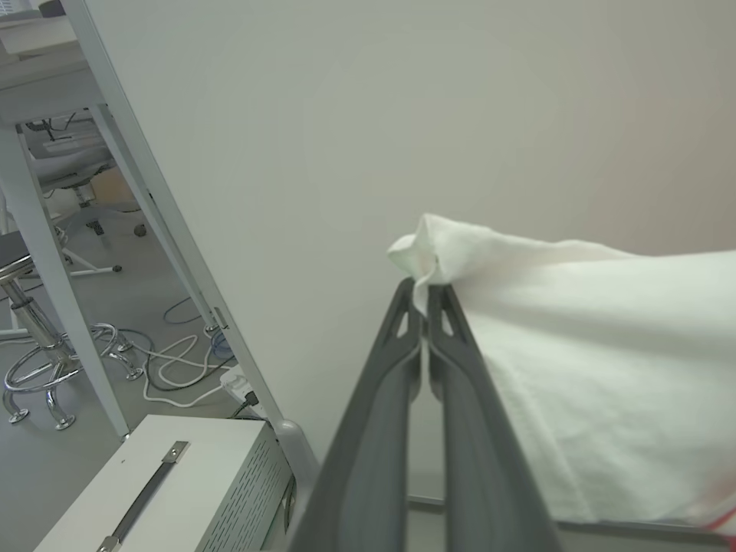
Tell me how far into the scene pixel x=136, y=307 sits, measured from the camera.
I'd say 1530 millimeters.
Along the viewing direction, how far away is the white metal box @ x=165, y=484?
I'd estimate 613 millimeters.
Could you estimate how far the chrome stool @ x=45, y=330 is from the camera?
1058 millimeters, roughly.
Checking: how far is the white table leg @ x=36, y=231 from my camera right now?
It's 702 millimeters away.
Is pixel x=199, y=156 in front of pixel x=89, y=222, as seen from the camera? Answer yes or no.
Yes.
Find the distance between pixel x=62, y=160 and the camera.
1882 millimeters.
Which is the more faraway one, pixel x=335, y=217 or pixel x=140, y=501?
My answer is pixel x=140, y=501.
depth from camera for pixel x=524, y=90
Approximately 235 millimeters.
